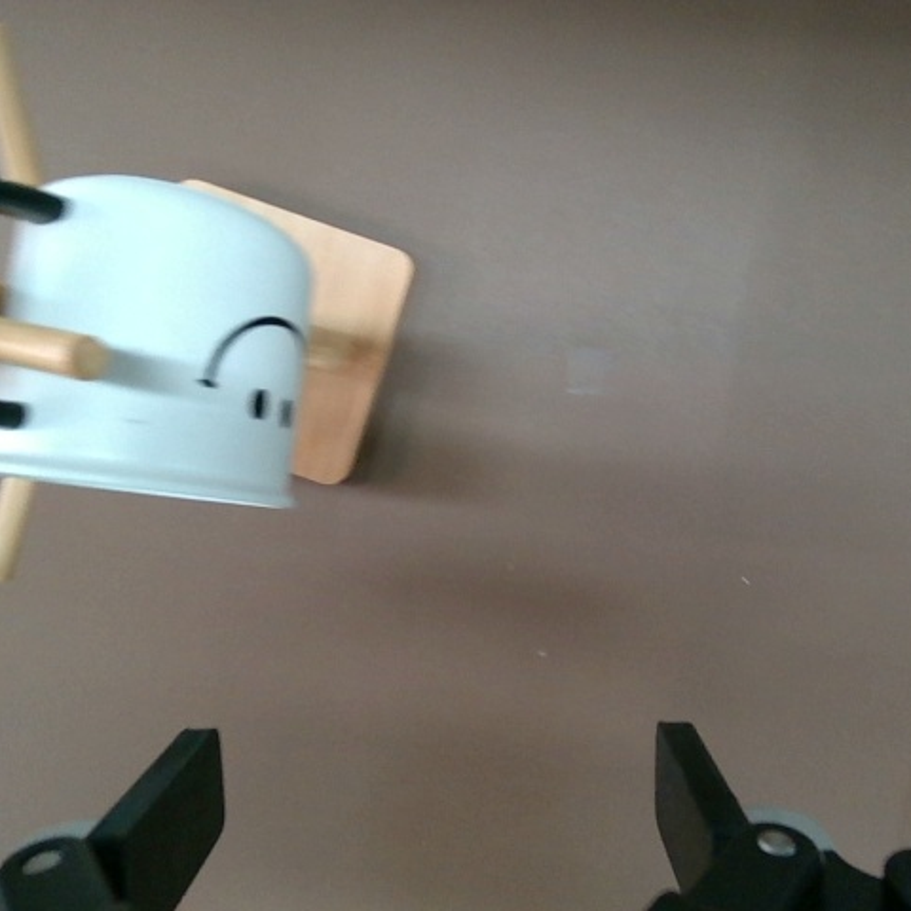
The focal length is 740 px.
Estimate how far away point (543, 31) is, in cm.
44.5
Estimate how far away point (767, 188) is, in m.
0.45
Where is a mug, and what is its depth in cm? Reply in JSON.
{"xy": [183, 279], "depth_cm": 20.1}
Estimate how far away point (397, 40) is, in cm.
45.2
